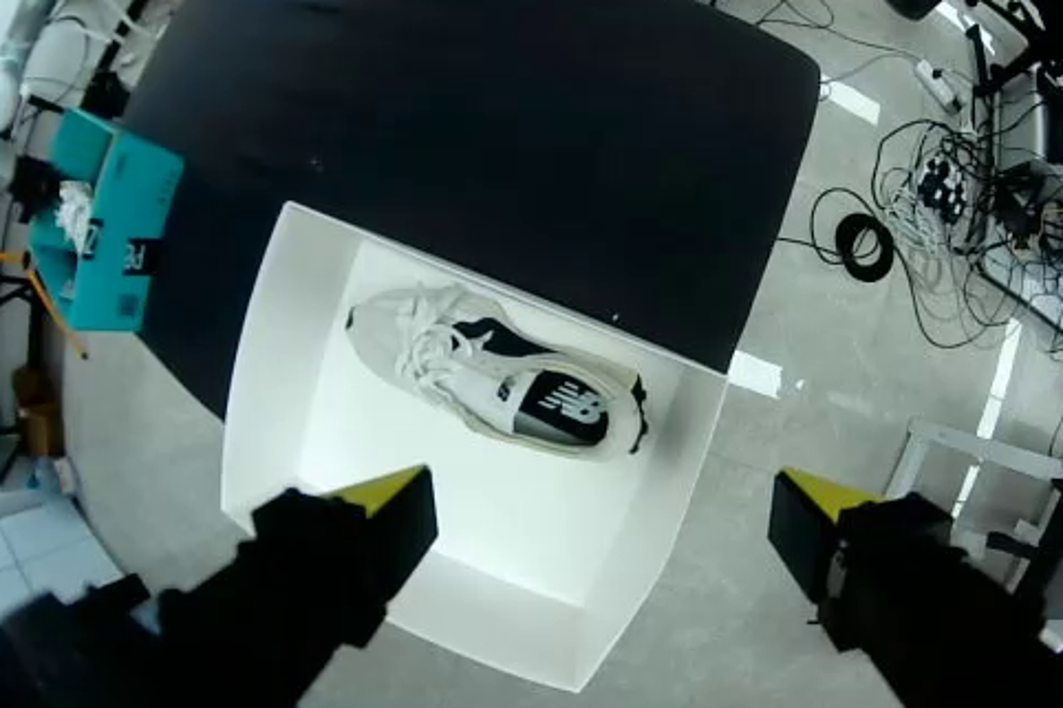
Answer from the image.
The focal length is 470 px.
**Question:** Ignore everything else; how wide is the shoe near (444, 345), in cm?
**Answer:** About 8.9cm.

